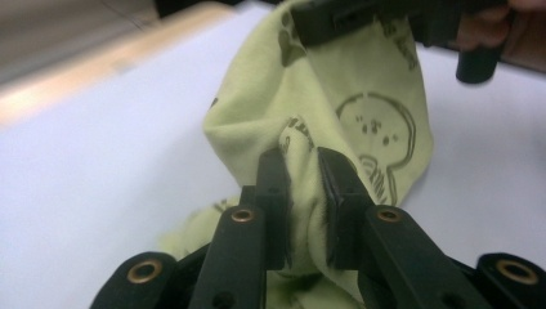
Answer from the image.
<question>Which one is farther, camera-wise: point 381,52 or point 49,26?</question>
<answer>Point 49,26</answer>
<question>I'd like to know the distance between point 526,101 and point 45,131. I need it in cm.</question>
<answer>49.4 cm</answer>
<question>Estimate the real-world distance between point 182,44 and point 246,205. I need it in cm.</question>
<answer>35.4 cm</answer>
<question>Give the depth of point 156,267 relative to the camera. I need it in cm.</question>
<answer>6.0 cm</answer>
<question>Give me the depth of point 182,44. I need it in cm.</question>
<answer>37.0 cm</answer>
